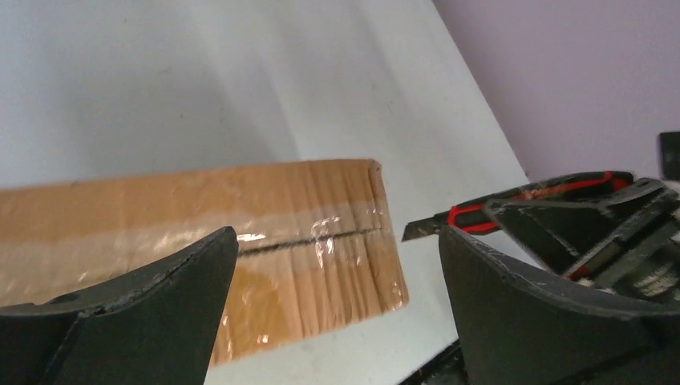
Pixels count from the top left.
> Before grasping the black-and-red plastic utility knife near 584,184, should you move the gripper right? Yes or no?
Yes.
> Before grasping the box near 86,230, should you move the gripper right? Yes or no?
No.
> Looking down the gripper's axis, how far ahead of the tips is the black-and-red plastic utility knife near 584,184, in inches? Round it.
Around 4 in to go.
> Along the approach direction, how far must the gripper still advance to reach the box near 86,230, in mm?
About 39 mm along the axis.
